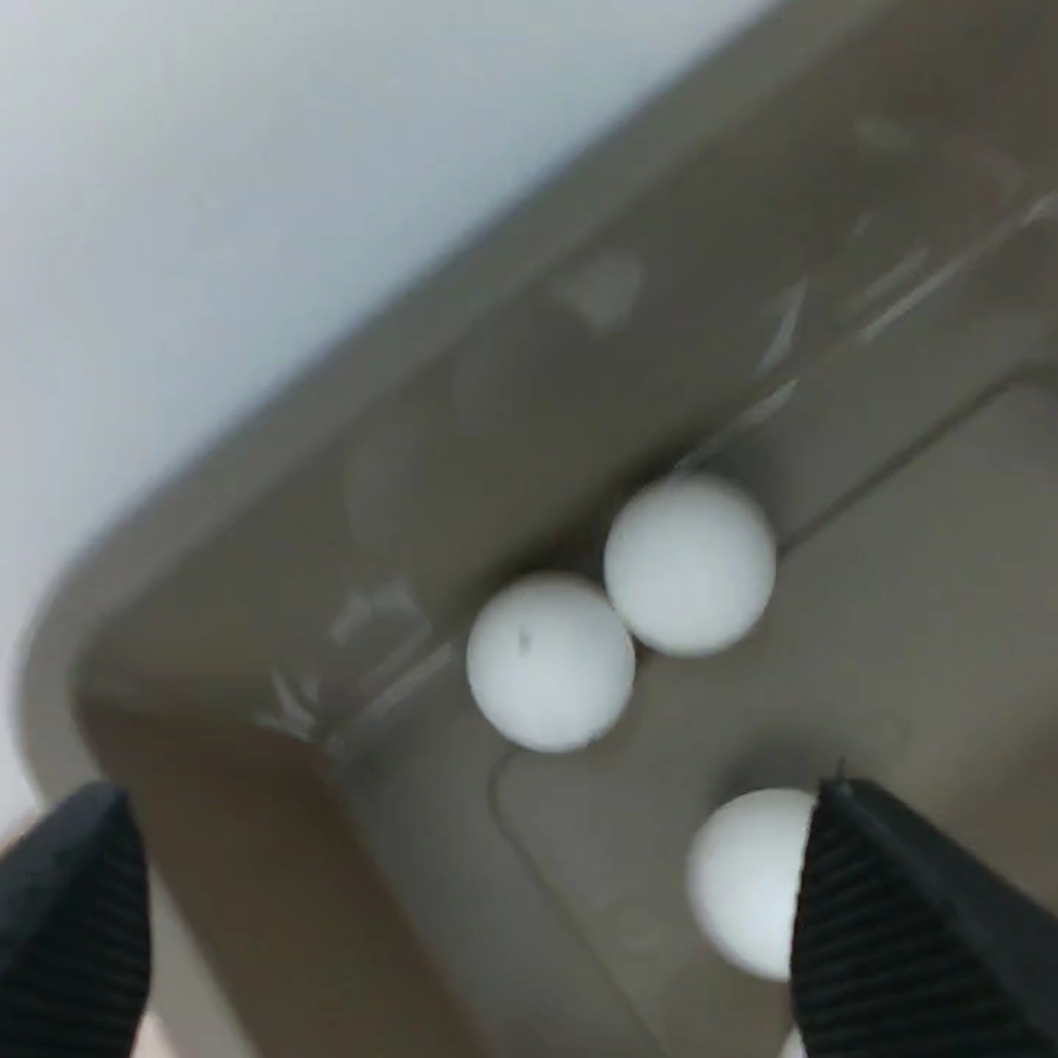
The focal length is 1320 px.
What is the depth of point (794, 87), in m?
0.276
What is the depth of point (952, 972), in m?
0.086
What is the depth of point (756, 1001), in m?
0.309
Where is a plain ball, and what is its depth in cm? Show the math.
Position in the image: (548, 641)
Opposite edges: (511, 586), (590, 742)
Apparent span = √((590 - 511)² + (742 - 586)²) = 175 px
Physical span ≈ 4.2 cm
Distance = focal length × physical span / apparent span = 1320 × 4.2 / 175 = 31.7 cm
